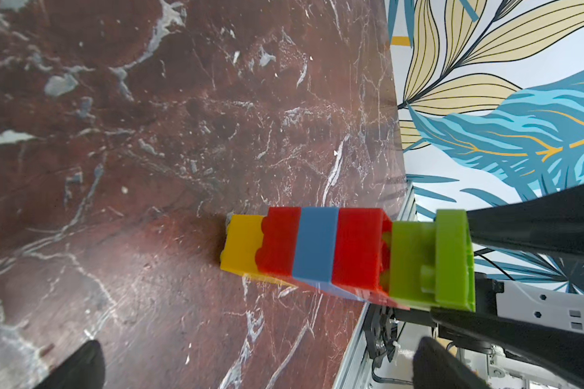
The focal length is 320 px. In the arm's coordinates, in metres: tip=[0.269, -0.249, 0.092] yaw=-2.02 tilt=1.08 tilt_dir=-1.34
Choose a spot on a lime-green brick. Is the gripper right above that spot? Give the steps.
Lime-green brick: at (433, 266)
Where the gripper would land: (114, 309)
Offset right in the picture ≈ 0.058 m
Offset up in the picture ≈ 0.019 m
Picture right, in the arm's axes = (cos(yaw), sin(yaw)) = (cos(-2.02), sin(-2.02)) = (-0.434, -0.901)
Picture up, in the arm's axes = (-sin(yaw), cos(yaw)) = (0.901, -0.434)
Move = offset right · picture right + offset up · picture up = 0.058 · (-0.434, -0.901) + 0.019 · (0.901, -0.434) = (-0.008, -0.061) m
Goal = tip + move = (0.269, -0.249) + (-0.008, -0.061) = (0.261, -0.310) m
Distance to move = √((-0.008)² + (-0.061)²) = 0.062 m
Lined up (within 0.02 m)? 0.062 ≥ 0.02, so no
